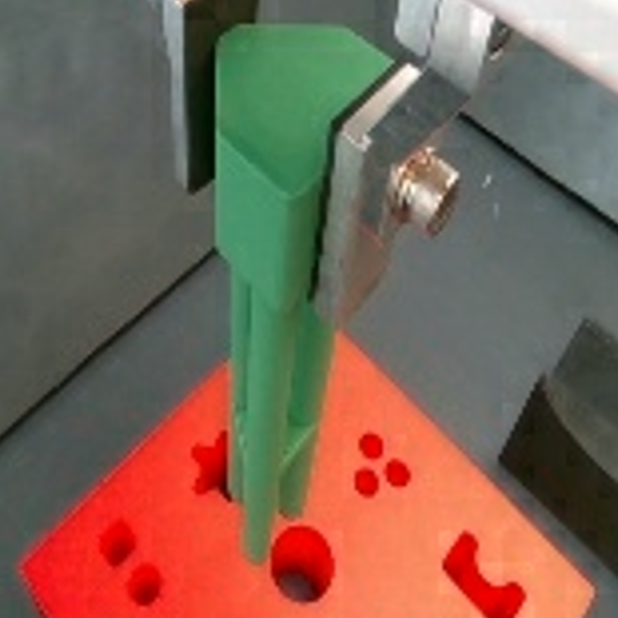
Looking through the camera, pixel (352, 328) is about 49.9 centimetres away.
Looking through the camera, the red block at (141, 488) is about 35.5 centimetres away.
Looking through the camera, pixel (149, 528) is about 34.4 centimetres away.
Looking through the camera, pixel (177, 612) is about 32.2 centimetres away.
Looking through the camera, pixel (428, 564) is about 35.5 centimetres away.
